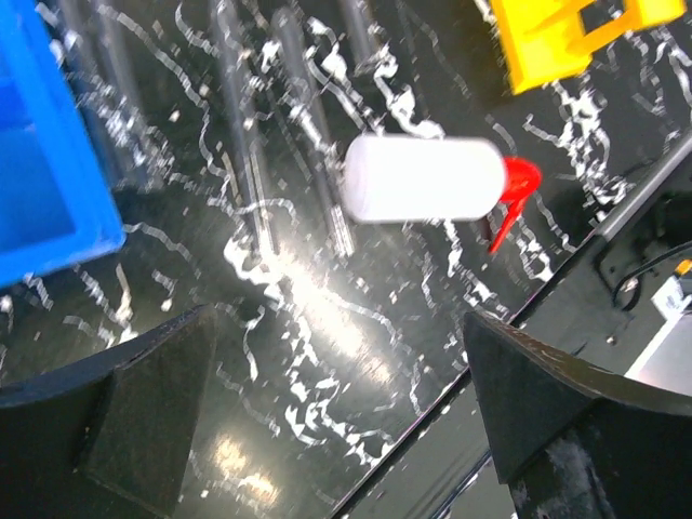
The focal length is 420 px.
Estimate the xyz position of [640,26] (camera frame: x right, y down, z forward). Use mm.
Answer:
(204, -165, 291)

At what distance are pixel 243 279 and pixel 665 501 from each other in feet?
0.865

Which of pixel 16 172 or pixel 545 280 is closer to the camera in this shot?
pixel 16 172

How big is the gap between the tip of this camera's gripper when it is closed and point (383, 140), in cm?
16.5

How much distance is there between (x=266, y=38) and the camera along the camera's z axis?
0.298m

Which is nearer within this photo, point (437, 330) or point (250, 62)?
point (250, 62)

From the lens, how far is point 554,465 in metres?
0.086

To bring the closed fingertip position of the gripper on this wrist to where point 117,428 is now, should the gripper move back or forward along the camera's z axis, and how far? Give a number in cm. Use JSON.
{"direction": "back", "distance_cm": 6.7}

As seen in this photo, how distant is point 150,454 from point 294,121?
0.255m

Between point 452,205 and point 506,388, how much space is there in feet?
0.666

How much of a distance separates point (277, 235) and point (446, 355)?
16.7 centimetres

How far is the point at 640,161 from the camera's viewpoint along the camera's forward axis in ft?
1.345

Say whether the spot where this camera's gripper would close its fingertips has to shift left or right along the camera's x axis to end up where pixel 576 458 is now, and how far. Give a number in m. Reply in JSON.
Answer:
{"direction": "right", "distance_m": 0.045}

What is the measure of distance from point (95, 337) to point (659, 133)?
52.7 cm

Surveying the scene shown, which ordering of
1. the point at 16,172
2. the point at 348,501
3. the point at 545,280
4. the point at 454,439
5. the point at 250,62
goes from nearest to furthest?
1. the point at 16,172
2. the point at 250,62
3. the point at 348,501
4. the point at 454,439
5. the point at 545,280

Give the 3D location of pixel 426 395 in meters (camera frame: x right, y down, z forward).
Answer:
(0.064, 0.106, 0.340)

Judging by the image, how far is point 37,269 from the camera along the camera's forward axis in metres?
0.186

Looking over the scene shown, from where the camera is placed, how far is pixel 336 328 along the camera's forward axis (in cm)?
31.6

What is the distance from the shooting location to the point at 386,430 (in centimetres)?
33.0

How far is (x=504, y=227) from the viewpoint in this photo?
34.6 cm

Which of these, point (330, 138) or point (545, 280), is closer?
point (330, 138)

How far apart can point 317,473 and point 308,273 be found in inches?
5.88

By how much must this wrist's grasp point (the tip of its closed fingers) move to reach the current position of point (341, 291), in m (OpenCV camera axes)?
(-0.003, 0.002, 0.168)

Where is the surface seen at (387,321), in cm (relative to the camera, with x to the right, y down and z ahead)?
(3.1, 4.5, 32.9)

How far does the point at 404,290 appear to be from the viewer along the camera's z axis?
333 mm

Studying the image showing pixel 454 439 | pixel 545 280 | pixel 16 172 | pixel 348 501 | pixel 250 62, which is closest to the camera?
pixel 16 172

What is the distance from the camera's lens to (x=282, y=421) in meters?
0.305
